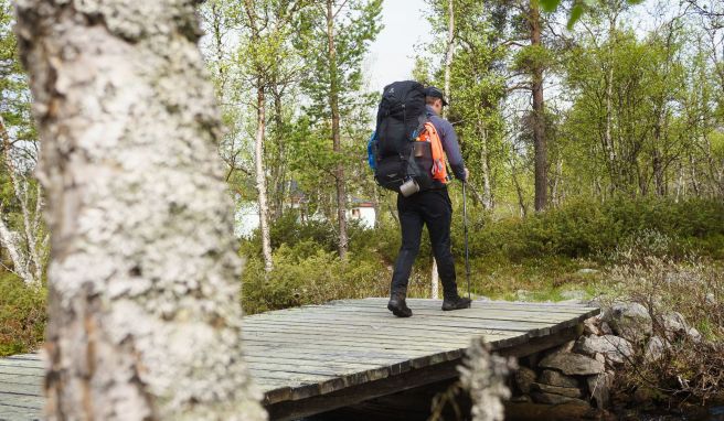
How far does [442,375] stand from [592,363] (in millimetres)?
2656

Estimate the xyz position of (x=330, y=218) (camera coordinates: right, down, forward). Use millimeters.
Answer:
(-1109, 292, 24547)

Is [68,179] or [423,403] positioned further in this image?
[423,403]

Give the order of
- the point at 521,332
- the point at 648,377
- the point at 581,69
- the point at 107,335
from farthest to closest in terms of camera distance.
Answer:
the point at 581,69 > the point at 648,377 > the point at 521,332 > the point at 107,335

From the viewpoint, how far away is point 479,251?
63.7ft

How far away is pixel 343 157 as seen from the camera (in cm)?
1989

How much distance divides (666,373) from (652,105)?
1831 cm

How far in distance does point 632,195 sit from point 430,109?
17400mm

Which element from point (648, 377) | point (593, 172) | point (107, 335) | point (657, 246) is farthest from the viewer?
point (593, 172)

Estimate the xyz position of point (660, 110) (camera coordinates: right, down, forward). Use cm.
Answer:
(1006, -336, 2345)

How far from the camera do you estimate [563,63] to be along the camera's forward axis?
23984 mm

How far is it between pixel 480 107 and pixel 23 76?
1456 cm

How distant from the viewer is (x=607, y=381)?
758 centimetres

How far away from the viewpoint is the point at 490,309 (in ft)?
25.5

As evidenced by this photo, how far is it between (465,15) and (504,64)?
3.31 metres

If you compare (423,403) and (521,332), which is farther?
(423,403)

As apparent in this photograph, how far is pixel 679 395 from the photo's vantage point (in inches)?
285

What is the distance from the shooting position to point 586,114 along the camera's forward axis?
25484mm

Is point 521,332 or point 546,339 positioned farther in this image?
point 546,339

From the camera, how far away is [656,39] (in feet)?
86.3

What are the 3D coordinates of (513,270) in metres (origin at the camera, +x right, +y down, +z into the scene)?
(3.84, 1.52, 17.64)

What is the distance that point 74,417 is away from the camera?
1.12 m

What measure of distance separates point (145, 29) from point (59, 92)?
0.18 meters
